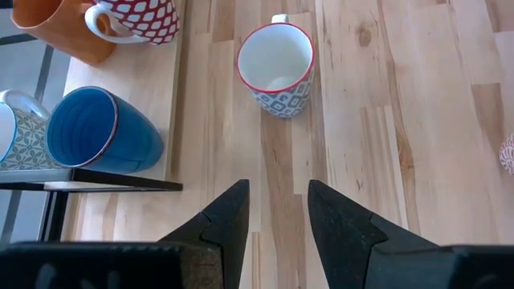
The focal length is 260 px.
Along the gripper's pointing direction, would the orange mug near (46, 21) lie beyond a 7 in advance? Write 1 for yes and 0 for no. 1
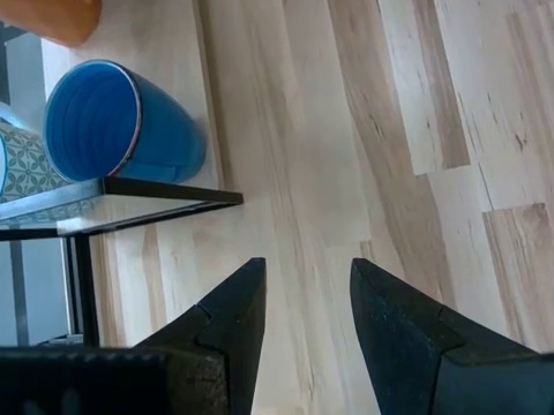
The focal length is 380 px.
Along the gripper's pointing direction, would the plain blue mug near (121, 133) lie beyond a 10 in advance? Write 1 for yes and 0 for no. 0
